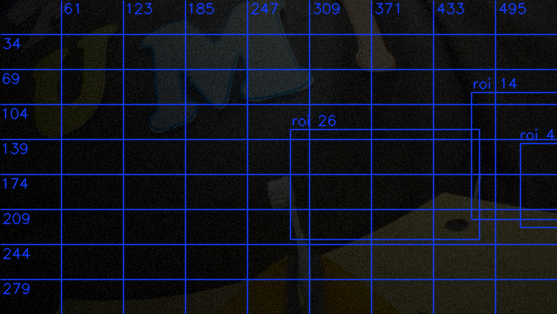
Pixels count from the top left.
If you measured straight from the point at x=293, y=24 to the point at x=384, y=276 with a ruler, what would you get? 26.1 inches
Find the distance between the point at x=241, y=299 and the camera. 3.4 inches
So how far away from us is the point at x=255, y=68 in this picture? 19.5 inches
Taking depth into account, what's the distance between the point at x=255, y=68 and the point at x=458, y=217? 22.7 inches
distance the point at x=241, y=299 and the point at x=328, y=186 17.5 inches
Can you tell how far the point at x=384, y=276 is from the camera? 13.4 inches
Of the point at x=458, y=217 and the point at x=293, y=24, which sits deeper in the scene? the point at x=293, y=24
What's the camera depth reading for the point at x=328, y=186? 20.1 inches
